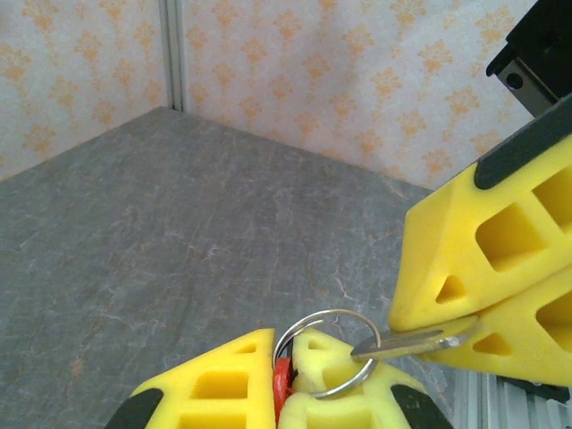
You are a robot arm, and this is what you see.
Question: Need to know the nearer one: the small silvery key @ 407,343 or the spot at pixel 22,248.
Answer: The small silvery key @ 407,343 is closer to the camera.

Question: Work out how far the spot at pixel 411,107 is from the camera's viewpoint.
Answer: I'd estimate 67.1 cm.

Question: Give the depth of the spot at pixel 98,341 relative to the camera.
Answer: It's about 36.8 cm away.

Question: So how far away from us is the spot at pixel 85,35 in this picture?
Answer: Roughly 61.6 cm from the viewpoint.

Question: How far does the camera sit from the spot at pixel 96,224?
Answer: Roughly 50.3 cm.

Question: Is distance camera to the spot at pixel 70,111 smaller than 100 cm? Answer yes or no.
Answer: yes

